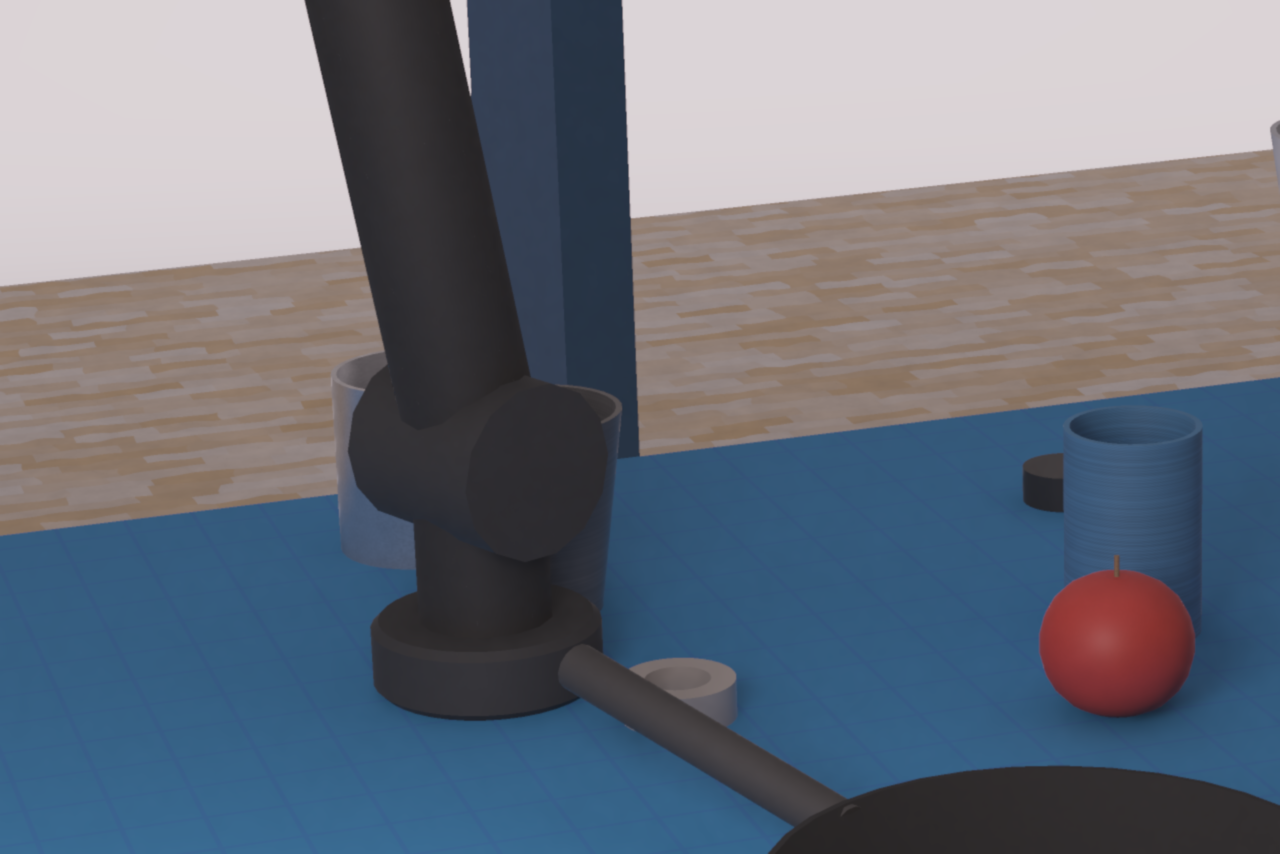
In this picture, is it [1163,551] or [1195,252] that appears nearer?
[1163,551]

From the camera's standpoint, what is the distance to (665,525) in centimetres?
221.2

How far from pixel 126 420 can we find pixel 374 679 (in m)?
3.79

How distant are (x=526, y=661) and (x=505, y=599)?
34 mm

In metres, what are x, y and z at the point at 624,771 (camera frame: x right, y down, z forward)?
(-0.007, 0.159, 1.870)

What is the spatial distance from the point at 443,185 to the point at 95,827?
0.33m

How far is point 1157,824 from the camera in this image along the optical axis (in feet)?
5.64

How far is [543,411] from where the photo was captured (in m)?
1.92

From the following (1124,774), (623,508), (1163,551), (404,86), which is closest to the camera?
(1124,774)

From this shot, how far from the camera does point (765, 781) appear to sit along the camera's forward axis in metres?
1.73

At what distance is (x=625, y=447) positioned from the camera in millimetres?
4581

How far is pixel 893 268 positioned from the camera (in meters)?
6.35

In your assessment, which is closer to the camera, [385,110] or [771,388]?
[385,110]

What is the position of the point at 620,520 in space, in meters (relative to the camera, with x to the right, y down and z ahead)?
(-0.011, 0.051, 2.223)

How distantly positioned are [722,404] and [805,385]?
14.4 cm

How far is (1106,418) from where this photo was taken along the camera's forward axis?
2028 millimetres

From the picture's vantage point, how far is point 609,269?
451.7 centimetres
